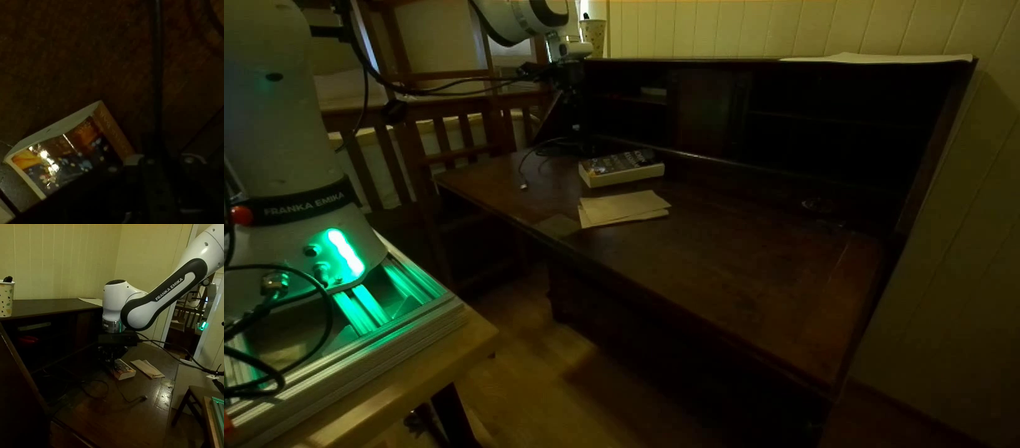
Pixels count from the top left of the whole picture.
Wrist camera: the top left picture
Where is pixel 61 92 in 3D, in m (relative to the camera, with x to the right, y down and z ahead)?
(-0.047, -0.019, 0.254)

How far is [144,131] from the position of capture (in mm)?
260

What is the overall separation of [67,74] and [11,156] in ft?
0.31

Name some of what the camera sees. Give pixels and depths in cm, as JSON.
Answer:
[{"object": "glossy paperback", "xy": [70, 152], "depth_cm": 23.4}]

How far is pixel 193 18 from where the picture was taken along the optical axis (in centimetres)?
20.8

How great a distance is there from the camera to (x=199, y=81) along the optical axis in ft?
0.76

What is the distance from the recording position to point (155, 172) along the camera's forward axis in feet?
0.39

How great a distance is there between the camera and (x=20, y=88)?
0.26 m

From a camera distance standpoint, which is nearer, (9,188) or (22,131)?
(22,131)

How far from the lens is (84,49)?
23.2cm

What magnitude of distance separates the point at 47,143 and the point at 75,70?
0.07m

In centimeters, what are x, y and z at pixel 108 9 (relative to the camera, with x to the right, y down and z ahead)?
(-0.3, -8.0, 21.4)

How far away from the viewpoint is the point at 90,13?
0.711 feet

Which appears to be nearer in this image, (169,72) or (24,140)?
(169,72)

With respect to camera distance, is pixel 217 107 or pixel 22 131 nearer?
pixel 217 107

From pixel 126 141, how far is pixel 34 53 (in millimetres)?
118

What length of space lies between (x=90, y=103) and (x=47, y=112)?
0.151ft

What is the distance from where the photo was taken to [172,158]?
137 mm
